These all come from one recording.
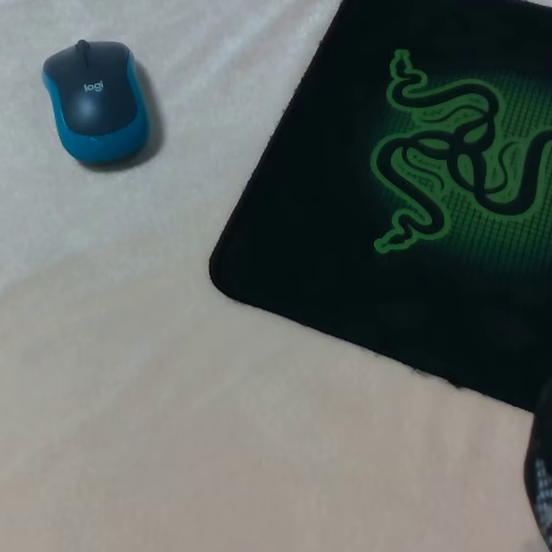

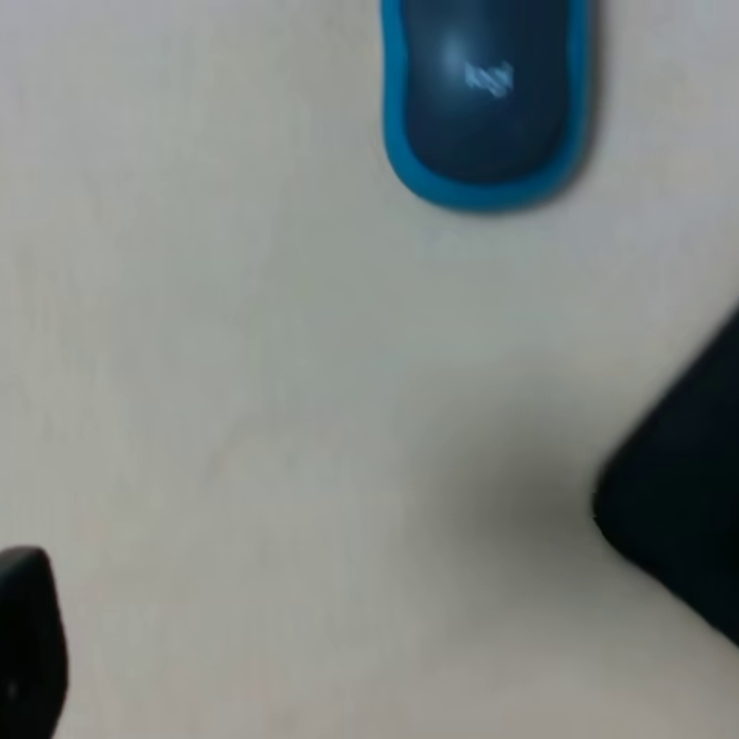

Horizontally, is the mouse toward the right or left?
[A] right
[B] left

A

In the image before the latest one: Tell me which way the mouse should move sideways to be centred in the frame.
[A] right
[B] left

A

